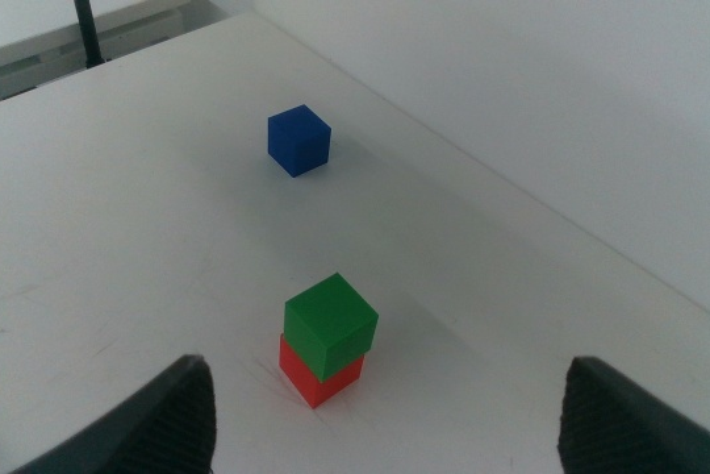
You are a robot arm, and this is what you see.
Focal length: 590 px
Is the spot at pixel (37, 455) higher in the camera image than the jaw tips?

No.

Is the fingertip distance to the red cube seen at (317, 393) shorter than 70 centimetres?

Yes.

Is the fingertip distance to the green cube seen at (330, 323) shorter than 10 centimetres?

No.

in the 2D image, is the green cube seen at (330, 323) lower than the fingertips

No.

